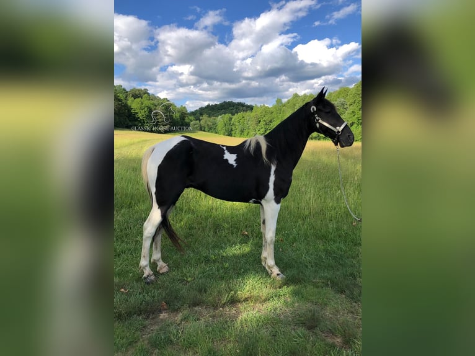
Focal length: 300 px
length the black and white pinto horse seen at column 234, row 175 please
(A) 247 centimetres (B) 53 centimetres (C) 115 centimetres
A
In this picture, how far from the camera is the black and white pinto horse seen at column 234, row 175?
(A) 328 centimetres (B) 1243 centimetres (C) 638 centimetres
A
